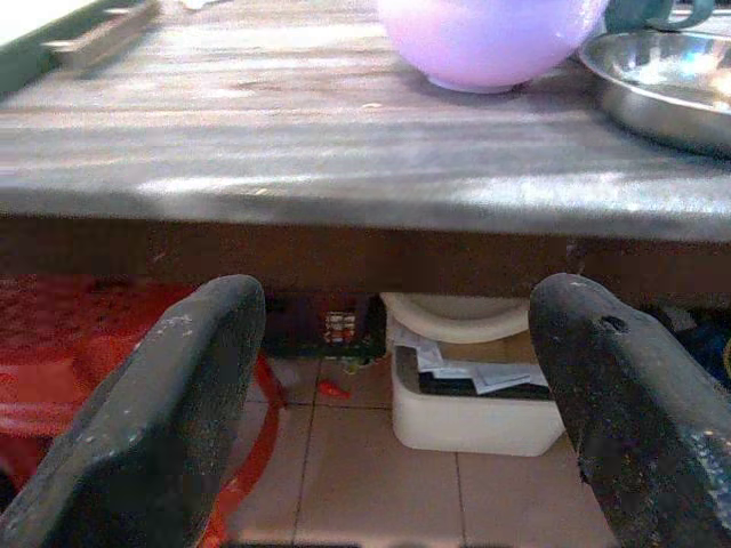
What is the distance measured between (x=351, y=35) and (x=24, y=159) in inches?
9.92

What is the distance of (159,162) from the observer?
22.3 centimetres

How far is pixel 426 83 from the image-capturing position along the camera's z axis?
297 millimetres

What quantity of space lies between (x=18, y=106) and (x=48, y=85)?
3.0 cm

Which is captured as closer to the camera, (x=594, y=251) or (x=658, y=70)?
(x=594, y=251)

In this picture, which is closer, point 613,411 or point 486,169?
point 613,411

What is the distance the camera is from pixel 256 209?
0.699 feet

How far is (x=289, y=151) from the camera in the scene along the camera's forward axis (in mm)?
232

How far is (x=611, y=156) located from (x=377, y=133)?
11.9 cm

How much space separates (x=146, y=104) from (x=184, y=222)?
100mm

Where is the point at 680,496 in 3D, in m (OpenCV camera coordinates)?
(0.038, 0.028, 0.057)

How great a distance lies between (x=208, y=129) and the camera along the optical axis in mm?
248

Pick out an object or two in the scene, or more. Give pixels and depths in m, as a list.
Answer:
- lilac bowl (491, 40): 0.244 m

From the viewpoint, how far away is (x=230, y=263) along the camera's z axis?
239mm

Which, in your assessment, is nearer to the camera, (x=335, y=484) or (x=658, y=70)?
(x=658, y=70)

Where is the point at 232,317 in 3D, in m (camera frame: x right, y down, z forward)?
(-0.024, 0.008, 0.080)

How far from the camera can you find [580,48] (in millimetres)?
270

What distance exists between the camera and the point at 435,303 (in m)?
0.661
